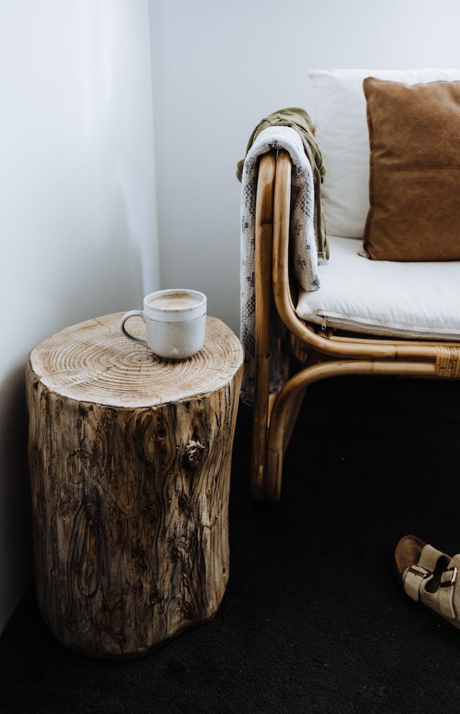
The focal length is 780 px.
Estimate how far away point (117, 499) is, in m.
1.07
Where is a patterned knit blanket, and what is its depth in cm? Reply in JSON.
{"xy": [297, 246], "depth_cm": 131.1}
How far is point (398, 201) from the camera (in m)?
1.50
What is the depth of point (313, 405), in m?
1.84
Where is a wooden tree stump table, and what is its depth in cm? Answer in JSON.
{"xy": [129, 485], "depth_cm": 106.3}
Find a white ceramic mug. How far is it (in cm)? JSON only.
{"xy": [172, 323], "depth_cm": 112.1}
